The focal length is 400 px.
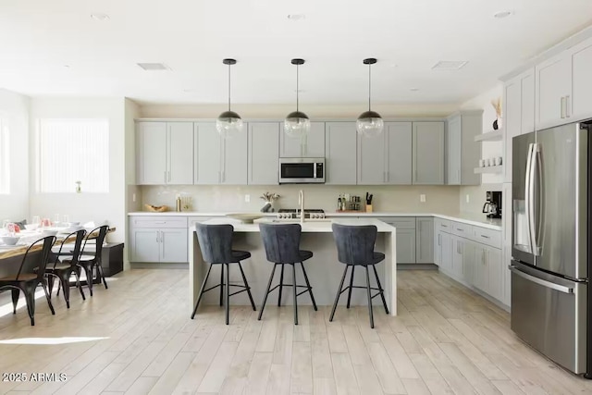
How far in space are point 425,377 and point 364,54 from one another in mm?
3191

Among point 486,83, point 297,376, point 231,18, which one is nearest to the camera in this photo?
point 297,376

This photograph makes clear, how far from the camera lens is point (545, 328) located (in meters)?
2.97

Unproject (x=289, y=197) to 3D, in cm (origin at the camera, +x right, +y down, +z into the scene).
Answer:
(-12, 0, 702)

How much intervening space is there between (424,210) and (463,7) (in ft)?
14.0

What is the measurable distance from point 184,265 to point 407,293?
356cm

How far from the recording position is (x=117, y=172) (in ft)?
21.0

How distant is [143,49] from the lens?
13.8ft

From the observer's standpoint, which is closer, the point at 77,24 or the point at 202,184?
the point at 77,24

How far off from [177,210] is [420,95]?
14.6 feet

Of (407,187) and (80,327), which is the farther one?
(407,187)

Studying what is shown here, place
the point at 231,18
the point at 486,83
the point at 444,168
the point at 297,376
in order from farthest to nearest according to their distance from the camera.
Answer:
the point at 444,168
the point at 486,83
the point at 231,18
the point at 297,376

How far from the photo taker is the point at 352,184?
672 centimetres

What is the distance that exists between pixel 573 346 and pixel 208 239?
9.91ft

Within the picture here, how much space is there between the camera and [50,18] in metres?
3.45

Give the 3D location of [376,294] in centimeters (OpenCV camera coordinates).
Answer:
(82, 100, 411)

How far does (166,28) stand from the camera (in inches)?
144

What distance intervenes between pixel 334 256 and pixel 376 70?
7.63 feet

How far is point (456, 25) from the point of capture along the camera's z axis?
3551 mm

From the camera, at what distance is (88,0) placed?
3115 mm

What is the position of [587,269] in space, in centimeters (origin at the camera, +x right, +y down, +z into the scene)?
(197, 49, 270)

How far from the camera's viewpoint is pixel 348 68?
4.82m

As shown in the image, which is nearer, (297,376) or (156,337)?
(297,376)
